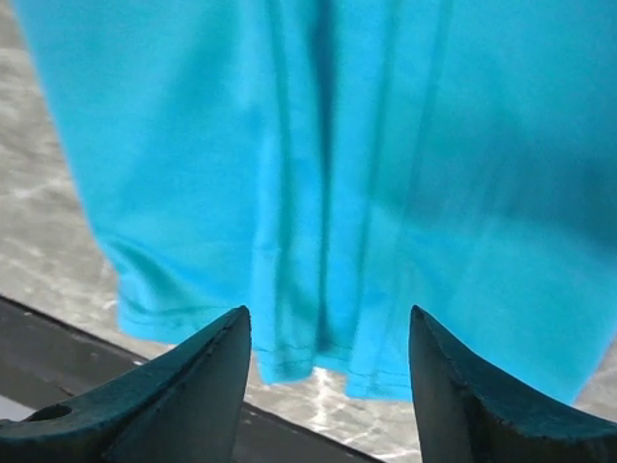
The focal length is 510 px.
Now find how far the spot at (x=20, y=180) is from the spot at (x=245, y=183).
A) 12.0 cm B) 24.1 cm
A
Note to self: check how much farther the spot at (x=20, y=180) is from the camera than the spot at (x=564, y=388).
A) 8.5 cm B) 3.9 cm
B
Next: the spot at (x=423, y=441) or the spot at (x=163, y=97), which is closer to the camera?
A) the spot at (x=423, y=441) B) the spot at (x=163, y=97)
A
